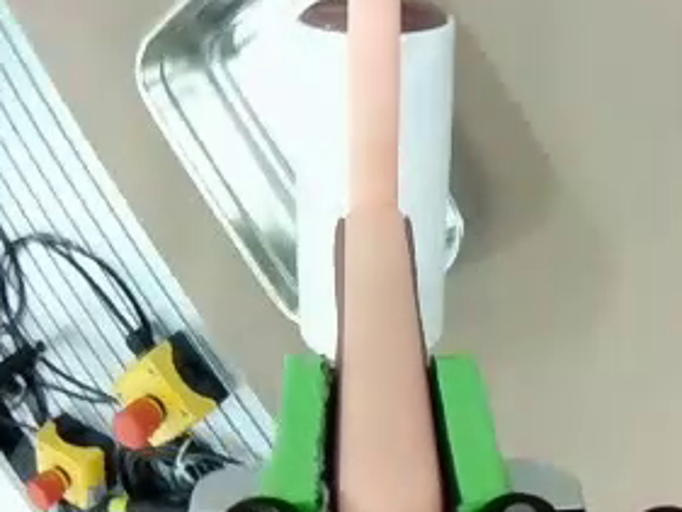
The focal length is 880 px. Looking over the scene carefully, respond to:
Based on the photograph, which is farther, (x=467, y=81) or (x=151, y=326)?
(x=151, y=326)

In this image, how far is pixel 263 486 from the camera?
0.398 ft

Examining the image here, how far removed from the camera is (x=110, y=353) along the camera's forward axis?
888 mm

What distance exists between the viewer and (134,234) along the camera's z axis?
803 millimetres

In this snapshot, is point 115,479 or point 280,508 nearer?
point 280,508

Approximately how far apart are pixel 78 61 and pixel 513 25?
0.295 metres

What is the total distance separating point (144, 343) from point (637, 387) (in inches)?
19.82

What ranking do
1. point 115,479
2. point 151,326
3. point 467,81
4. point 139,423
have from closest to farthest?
point 467,81, point 139,423, point 151,326, point 115,479

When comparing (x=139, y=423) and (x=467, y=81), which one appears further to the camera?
(x=139, y=423)

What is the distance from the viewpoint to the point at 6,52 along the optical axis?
79.4 centimetres

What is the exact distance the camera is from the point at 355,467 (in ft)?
0.417

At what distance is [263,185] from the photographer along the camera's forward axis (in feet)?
1.636

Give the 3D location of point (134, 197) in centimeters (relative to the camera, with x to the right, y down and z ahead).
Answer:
(-13.8, -3.8, 57.6)

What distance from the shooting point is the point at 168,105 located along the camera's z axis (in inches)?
18.33

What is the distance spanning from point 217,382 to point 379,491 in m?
0.719

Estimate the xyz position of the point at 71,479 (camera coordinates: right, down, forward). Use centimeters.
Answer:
(-29.8, 24.8, 92.4)

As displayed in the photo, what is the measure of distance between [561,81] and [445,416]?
303mm

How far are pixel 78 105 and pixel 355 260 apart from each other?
17.76 inches

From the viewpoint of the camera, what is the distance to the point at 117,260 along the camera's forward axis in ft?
2.720

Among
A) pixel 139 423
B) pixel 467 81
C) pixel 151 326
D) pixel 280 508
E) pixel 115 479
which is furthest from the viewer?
pixel 115 479

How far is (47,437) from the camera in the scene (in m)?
0.938

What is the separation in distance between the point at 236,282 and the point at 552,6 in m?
0.271

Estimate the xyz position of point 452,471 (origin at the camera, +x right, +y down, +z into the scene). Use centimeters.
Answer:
(1.6, 3.2, 12.6)
